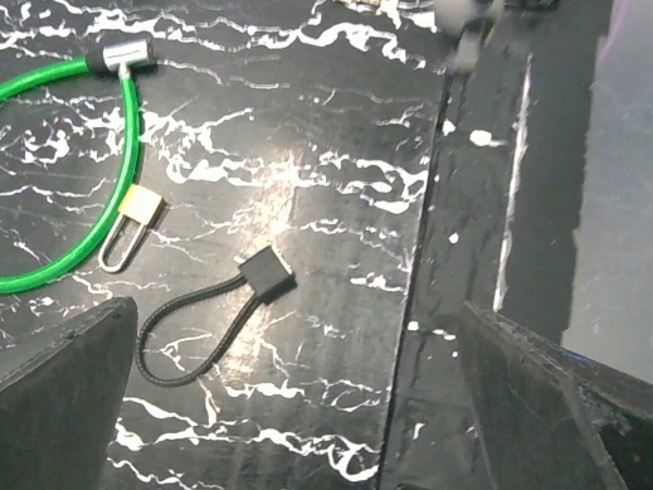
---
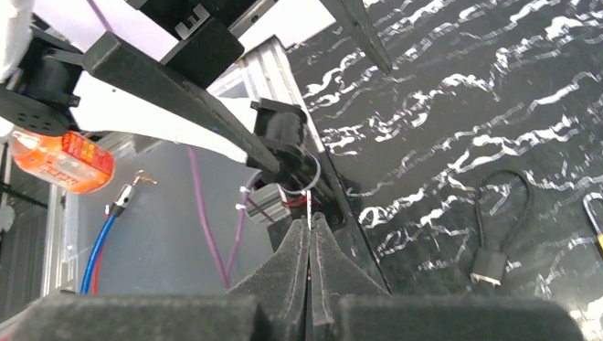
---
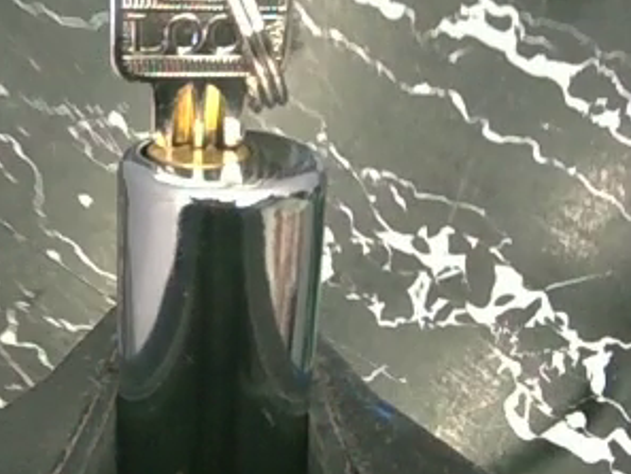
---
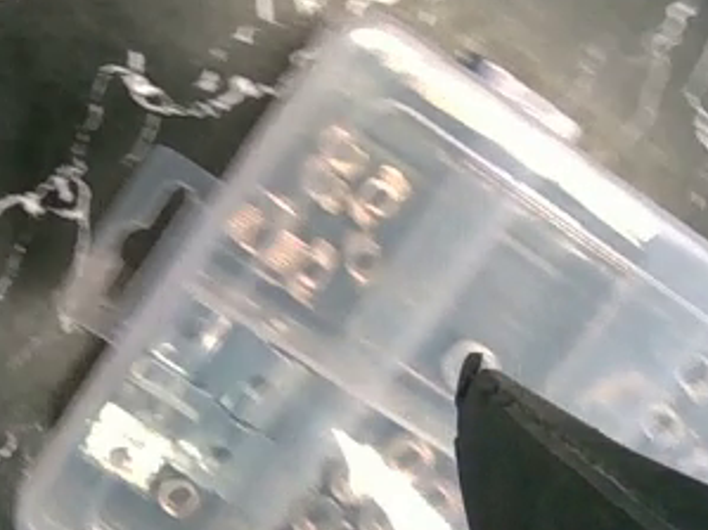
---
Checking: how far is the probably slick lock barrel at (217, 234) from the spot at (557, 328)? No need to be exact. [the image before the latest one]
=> about 34 centimeters
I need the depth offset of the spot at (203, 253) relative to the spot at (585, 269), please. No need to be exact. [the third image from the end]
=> about 23 centimeters
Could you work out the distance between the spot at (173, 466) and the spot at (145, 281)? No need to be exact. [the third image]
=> about 2 centimeters
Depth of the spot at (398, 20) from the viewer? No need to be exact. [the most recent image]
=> about 24 centimeters
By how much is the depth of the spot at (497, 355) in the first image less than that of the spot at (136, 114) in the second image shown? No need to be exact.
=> 30 centimeters
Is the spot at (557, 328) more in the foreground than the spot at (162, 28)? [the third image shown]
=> no
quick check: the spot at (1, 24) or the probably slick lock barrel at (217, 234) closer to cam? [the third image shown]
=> the probably slick lock barrel at (217, 234)
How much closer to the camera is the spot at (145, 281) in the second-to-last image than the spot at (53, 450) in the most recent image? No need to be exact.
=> 16 centimeters
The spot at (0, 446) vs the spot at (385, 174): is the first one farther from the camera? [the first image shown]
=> no
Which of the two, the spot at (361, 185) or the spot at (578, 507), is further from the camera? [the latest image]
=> the spot at (361, 185)
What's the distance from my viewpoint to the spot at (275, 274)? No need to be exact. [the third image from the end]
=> about 9 centimeters
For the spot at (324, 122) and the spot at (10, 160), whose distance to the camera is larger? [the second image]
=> the spot at (10, 160)
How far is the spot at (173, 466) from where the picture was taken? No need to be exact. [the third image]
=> about 10 centimeters
